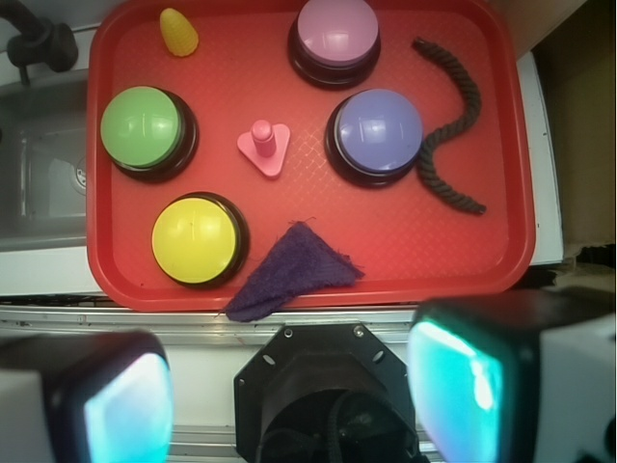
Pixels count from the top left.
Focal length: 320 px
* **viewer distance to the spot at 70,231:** 289 millimetres.
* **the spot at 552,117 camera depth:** 310 millimetres.
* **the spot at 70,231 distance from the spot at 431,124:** 357 millimetres.
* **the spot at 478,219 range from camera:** 294 millimetres.
